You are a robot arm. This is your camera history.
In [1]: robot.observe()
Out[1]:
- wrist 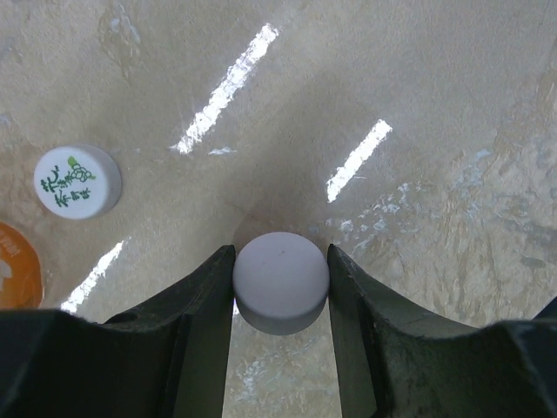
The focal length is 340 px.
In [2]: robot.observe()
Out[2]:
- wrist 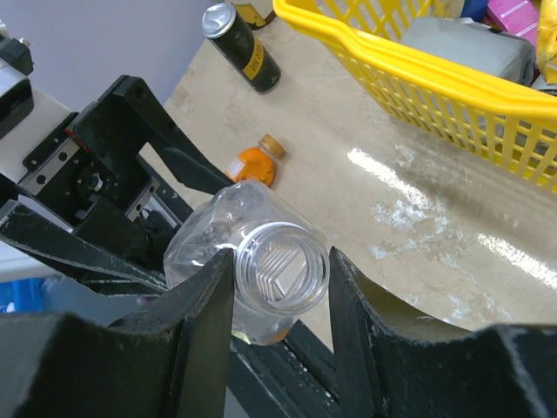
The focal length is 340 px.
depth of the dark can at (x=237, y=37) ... 0.474 metres
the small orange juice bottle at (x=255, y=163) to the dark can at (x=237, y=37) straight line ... 0.176 metres
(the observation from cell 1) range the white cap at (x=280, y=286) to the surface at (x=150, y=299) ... 0.056 metres
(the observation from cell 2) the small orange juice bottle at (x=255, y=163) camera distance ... 0.511 metres
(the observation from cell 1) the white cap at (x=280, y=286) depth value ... 0.135 metres
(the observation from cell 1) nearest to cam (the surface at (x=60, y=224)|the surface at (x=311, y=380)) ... The surface at (x=60, y=224)
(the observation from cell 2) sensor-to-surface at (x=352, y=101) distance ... 0.504 metres
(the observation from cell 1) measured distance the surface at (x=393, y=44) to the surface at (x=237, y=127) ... 0.072 metres
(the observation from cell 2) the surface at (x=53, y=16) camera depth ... 0.541 metres
